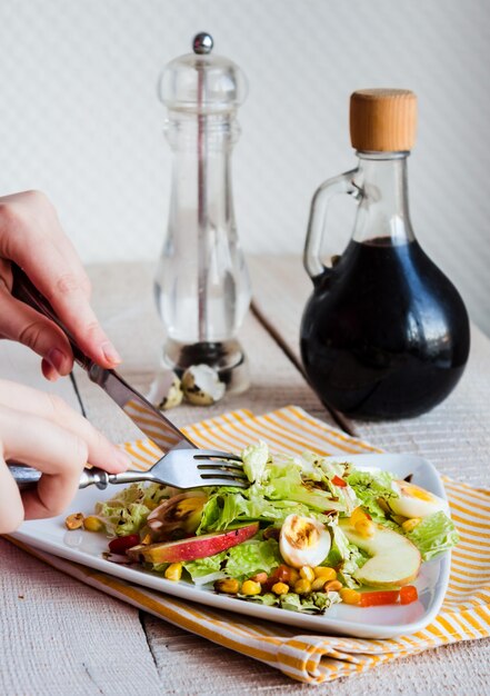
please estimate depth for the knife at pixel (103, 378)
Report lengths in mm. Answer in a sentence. The depth of the knife at pixel (103, 378) is 941 millimetres.
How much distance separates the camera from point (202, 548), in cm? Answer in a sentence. Seen from the camera, point (202, 548) lies at a depth of 83.4 centimetres.
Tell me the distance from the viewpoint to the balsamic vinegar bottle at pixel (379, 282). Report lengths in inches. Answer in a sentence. The depth of the balsamic vinegar bottle at pixel (379, 282) is 42.1 inches.
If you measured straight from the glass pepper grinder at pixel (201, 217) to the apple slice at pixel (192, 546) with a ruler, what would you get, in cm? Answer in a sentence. Going straight from the glass pepper grinder at pixel (201, 217) to the apple slice at pixel (192, 546) covers 37.4 centimetres.
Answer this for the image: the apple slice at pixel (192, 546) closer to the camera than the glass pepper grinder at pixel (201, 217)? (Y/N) Y
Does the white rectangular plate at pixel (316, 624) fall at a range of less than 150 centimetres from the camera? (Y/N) Y
